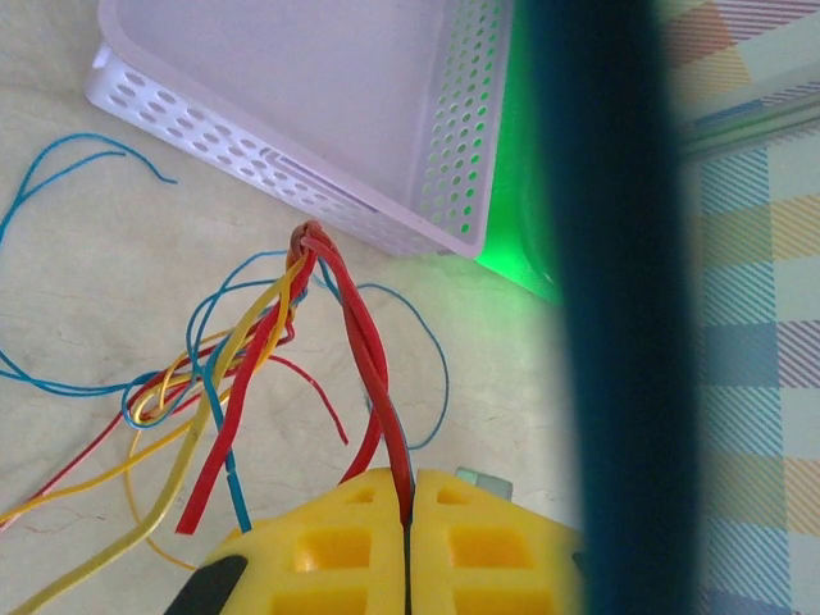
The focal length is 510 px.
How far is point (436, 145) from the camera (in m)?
0.426
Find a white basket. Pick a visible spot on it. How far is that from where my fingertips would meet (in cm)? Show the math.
Where the fingertips would meet: at (407, 499), depth ≈ 9.3 cm
White basket: at (354, 109), depth ≈ 39.2 cm
Ahead = object depth - fingertip depth = 39.2 - 9.3 = 29.9 cm
Right of the fingertips ≈ -3.9 cm
Down from the fingertips ≈ -19.1 cm
Total distance = √(ahead² + right² + down²) = √(29.9² + (-3.9)² + (-19.1)²) = 35.7 cm
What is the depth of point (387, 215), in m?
0.304
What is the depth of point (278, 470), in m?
0.326
